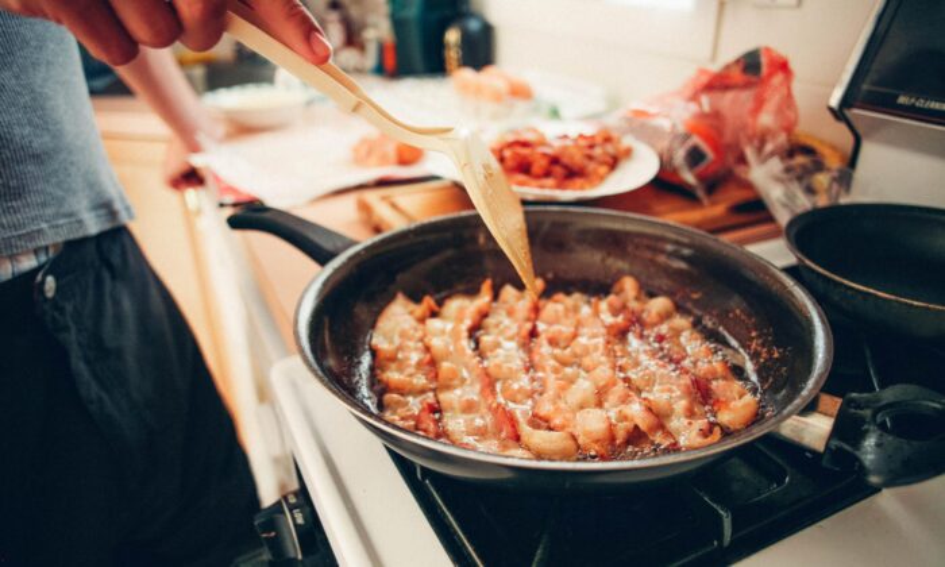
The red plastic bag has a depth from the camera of 0.75 metres.
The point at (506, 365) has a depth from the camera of 0.51 metres.
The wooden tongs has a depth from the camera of 0.50 metres.
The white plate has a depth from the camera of 0.70 metres.
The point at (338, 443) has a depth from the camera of 0.46 metres.
